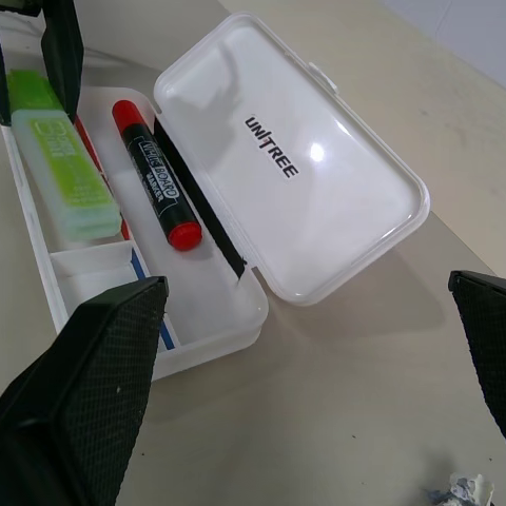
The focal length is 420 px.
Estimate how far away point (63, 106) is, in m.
0.211
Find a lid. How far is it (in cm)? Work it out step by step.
Location: (308, 192)
Opposite edges: (216, 212), (344, 104)
Apparent span = √((344 − 216)² + (212 − 104)²) = 167 px
Physical span ≈ 9.0 cm
Distance from the camera = focal length × physical span ÷ apparent span = 420 × 9.0 ÷ 167 = 22.6 cm
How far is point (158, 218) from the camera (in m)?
0.233
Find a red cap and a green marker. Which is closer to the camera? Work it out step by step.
Red cap: at (183, 237), depth ≈ 22.6 cm
Green marker: at (83, 208), depth ≈ 17.5 cm
Comparison: 17.5 < 22.6
Closer to the camera: green marker
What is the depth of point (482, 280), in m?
0.090
